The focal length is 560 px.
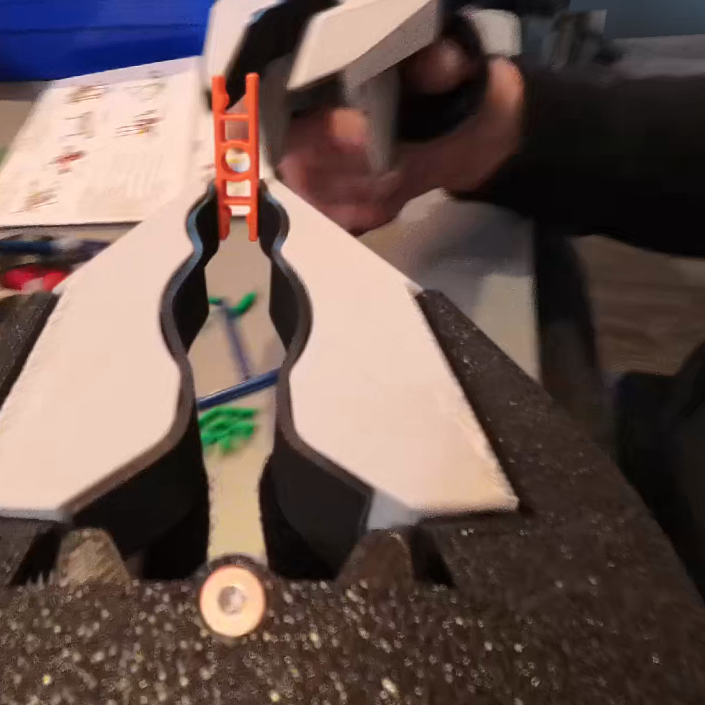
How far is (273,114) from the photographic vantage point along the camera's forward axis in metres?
0.18

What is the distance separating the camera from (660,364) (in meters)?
1.32

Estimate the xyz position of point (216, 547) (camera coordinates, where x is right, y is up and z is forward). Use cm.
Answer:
(-5.8, -7.6, 24.0)

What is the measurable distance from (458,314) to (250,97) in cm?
6.5

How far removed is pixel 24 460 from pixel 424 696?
48 millimetres

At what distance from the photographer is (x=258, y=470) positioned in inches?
10.23

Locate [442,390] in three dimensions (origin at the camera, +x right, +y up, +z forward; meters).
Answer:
(0.011, -0.004, 0.083)

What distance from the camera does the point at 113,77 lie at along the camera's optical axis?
419mm

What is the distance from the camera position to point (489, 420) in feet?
0.26

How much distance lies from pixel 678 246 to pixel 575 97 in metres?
0.12

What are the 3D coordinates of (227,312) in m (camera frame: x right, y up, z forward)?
(-0.071, 0.023, 0.305)

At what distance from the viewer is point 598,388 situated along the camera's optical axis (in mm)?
394

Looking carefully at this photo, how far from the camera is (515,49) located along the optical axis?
534 mm

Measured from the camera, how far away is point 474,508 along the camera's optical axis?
7.1cm

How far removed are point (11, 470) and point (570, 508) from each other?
64 millimetres

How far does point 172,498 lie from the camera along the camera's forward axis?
7.4 centimetres
